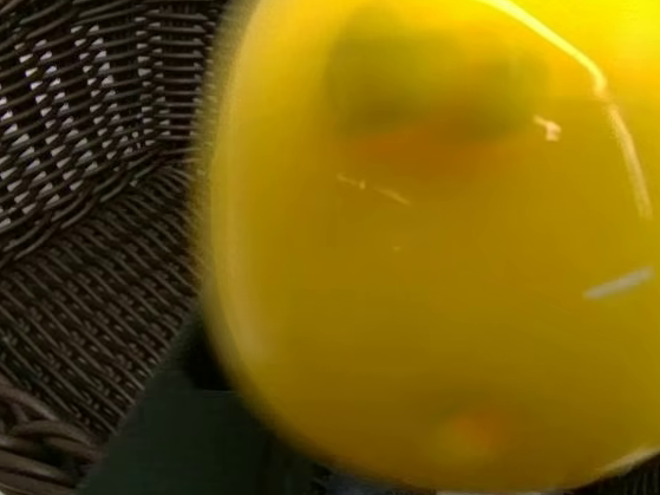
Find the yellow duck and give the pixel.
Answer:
[483,181]

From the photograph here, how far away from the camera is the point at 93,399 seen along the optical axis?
0.945 ft

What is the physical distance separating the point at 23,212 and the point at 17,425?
0.175 meters

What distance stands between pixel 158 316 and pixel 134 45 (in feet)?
0.389

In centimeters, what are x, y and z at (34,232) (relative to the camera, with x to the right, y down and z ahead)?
(-11.8, -0.7, 33.0)

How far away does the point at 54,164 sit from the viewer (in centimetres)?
33.2

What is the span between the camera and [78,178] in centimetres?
34.3

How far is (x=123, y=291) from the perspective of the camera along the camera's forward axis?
1.054ft

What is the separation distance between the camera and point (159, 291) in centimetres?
32.4

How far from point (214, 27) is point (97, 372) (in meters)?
0.153

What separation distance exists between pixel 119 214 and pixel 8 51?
3.23 inches

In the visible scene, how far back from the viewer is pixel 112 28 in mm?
331

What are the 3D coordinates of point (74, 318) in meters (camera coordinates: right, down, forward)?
(-0.095, 0.026, 0.311)

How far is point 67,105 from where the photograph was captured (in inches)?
12.98

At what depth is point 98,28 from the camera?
32.8 centimetres
